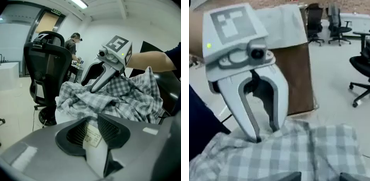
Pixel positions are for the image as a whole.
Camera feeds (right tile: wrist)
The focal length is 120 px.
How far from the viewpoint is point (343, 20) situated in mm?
3058

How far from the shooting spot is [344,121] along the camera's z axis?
1102 mm

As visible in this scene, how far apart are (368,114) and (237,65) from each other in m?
1.407

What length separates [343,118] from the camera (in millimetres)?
1140

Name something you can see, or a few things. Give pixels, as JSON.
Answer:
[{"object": "cloth", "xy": [304, 154]}]

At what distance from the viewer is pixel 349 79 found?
1.672m

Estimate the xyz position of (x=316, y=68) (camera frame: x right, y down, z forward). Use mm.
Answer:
(679, -441, 2191)

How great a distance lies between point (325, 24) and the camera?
3232 millimetres

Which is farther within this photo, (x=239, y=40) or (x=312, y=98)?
(x=312, y=98)

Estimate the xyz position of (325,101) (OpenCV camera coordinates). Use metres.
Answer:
(0.580, 0.125, 1.440)

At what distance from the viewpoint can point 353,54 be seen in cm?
236.4

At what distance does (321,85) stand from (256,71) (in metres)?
1.672

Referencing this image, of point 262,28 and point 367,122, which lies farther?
point 367,122

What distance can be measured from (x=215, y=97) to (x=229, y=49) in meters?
2.347

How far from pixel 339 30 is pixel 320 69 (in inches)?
69.78

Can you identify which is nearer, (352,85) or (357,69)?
(357,69)

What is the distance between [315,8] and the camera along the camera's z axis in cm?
297.8

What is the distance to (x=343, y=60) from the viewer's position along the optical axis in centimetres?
222.5
